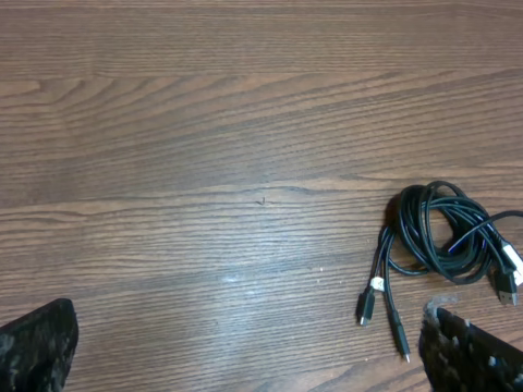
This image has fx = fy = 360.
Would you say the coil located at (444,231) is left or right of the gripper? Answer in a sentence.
Pretty sure it's right.
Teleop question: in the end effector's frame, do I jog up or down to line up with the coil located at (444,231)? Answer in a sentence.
It's down.
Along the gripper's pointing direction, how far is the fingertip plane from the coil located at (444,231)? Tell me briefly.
Close to 21.9 cm.
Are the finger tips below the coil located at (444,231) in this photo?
Yes.
